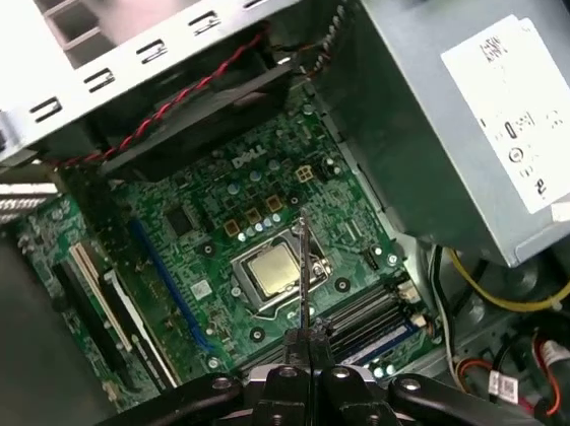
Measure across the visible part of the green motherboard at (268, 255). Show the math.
Physical size ≈ 24.6 cm
Edge pixels: (70, 327), (377, 217)
Size in the image = sqrt((377 - 70)^2 + (327 - 217)^2) = 326 px
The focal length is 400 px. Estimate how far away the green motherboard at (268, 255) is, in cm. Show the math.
Depth = focal length * physical size / size in the image = 400 * 24.6 / 326 = 30.2 cm
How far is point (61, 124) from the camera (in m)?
0.147
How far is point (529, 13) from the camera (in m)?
0.171
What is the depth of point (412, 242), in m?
0.323
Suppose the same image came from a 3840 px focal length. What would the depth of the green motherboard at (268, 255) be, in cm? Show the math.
Depth = focal length * physical size / size in the image = 3840 * 24.6 / 326 = 289.8 cm
